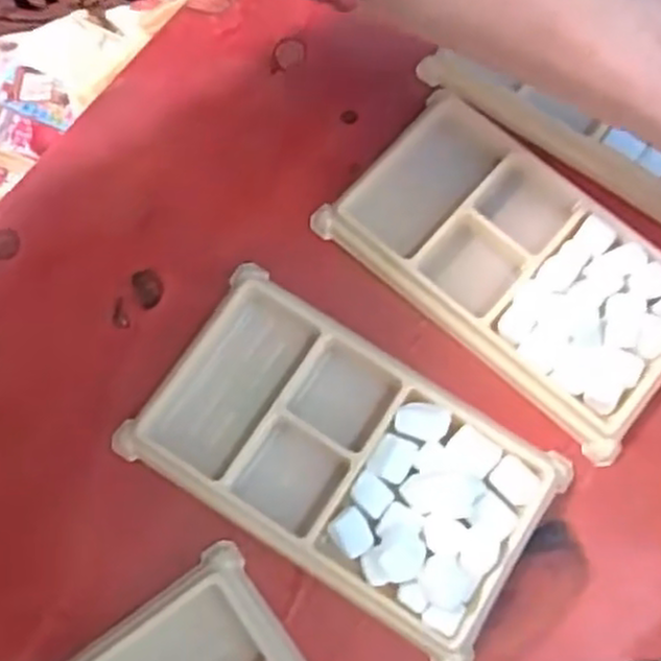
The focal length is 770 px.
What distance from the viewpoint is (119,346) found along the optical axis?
0.927 ft

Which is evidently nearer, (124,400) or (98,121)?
(124,400)

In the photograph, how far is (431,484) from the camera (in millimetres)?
260

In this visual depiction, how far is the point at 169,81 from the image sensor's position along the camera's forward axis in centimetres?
31.4

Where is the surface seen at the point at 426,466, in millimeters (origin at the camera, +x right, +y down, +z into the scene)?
(33, 46, 262)

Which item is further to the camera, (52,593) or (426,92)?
(426,92)

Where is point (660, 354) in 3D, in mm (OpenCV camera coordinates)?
(120, 9, 277)

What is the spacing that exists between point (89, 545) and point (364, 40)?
223 mm

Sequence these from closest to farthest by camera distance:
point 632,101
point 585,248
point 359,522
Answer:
point 632,101 < point 359,522 < point 585,248

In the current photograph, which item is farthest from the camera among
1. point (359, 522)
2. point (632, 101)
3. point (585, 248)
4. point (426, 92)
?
point (426, 92)

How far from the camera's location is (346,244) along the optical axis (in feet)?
0.95

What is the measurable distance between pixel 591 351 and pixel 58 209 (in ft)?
0.67

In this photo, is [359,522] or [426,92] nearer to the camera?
[359,522]

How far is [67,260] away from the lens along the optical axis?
0.29 metres

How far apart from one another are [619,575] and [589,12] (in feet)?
0.59

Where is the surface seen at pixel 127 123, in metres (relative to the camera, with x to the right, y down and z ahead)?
(-0.080, -0.081, 0.307)

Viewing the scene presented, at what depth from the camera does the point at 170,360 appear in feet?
0.92

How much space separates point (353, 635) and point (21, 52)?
523 millimetres

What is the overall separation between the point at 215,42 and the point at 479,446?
0.20m

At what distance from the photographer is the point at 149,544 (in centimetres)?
26.4

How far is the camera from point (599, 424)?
26.5cm

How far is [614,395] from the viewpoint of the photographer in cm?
26.9
